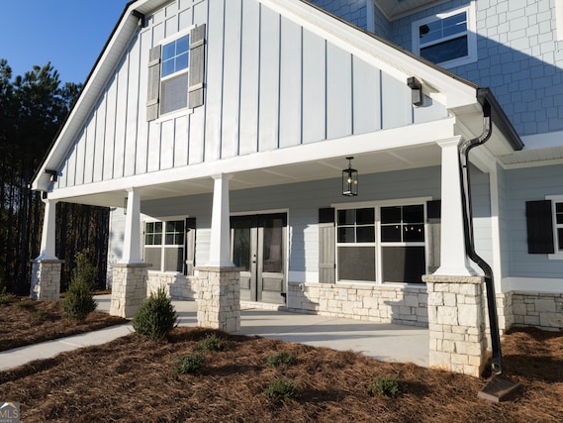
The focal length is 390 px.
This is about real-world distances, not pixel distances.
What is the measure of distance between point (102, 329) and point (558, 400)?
22.3 feet

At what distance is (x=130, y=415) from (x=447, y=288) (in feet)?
11.8

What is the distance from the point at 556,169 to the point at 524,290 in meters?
2.14

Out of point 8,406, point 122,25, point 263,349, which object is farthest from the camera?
point 122,25

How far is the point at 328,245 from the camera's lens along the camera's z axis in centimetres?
819

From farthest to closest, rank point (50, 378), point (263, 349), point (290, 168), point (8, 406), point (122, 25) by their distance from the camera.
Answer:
point (122, 25), point (290, 168), point (263, 349), point (50, 378), point (8, 406)

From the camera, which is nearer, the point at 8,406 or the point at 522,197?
the point at 8,406

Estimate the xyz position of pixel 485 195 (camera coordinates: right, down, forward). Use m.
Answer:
(3.48, -0.27, 6.71)

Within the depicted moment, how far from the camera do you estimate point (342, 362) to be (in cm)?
486

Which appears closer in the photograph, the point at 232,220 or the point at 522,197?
the point at 522,197

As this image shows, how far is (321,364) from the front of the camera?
4.80 m

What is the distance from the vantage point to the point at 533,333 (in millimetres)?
6396

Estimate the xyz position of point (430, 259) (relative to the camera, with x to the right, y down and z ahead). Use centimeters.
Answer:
(268, 85, 702)

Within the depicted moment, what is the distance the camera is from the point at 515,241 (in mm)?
6964

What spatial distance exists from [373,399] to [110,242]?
11.7 metres

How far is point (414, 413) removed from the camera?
11.4 ft

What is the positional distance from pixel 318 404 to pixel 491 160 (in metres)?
4.87

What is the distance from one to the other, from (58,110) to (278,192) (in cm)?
1305

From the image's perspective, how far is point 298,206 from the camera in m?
8.78

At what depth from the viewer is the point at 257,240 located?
939cm

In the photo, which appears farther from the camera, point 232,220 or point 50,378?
point 232,220

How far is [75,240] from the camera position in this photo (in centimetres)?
1951

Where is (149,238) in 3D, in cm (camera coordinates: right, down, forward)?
(-409, 83, 1196)
